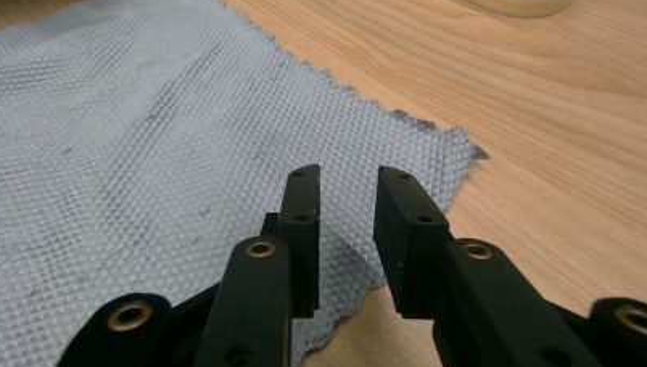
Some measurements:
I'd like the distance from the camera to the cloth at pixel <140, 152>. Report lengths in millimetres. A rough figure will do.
about 145 mm
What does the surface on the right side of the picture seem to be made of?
It seems to be made of wood or a wood-look laminate.
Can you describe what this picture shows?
A black two-fingered gripper is positioned over a crumpled, textured grey-blue cloth lying on a light surface with a wood grain.
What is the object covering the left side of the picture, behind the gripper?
It is a grey-blue cloth with a textured surface and zigzag edges.
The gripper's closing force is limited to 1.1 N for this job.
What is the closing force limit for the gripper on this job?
The closing force limit is 1.1 N.
